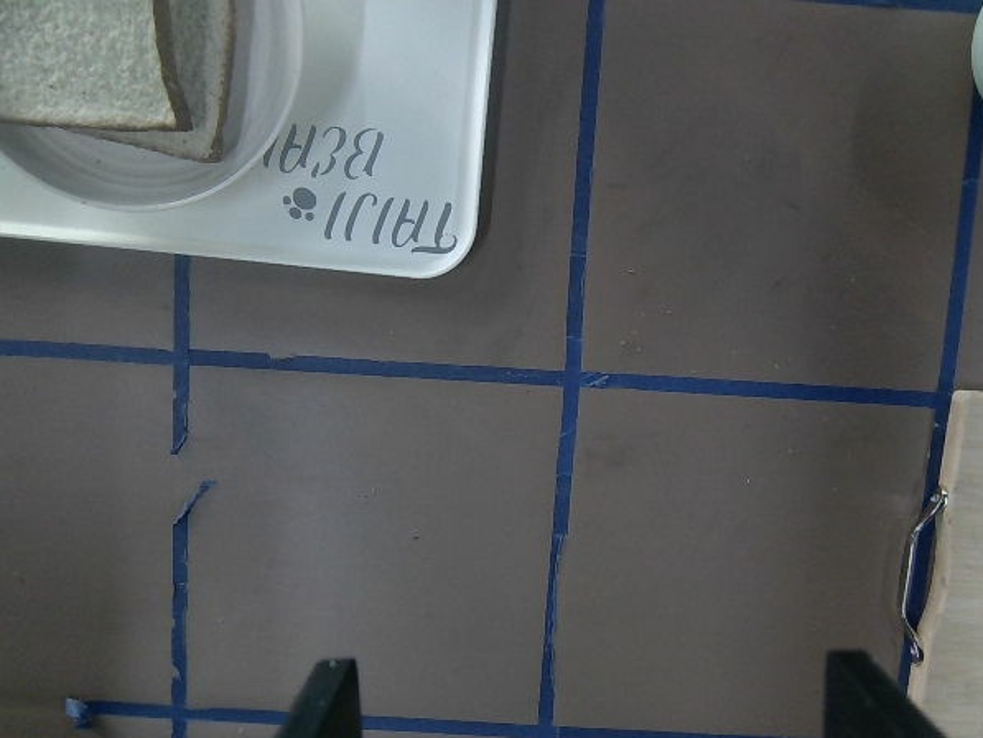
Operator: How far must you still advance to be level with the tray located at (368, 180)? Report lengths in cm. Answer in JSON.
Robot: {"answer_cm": 32.4}
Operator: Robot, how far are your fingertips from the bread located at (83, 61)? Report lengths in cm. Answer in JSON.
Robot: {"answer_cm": 42.2}
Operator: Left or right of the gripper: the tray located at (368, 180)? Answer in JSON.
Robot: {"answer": "left"}
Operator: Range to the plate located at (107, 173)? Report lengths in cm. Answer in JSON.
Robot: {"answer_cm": 46.3}
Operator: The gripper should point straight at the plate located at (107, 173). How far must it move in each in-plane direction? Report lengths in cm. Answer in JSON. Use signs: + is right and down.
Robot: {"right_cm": -26.9, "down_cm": -15.8}
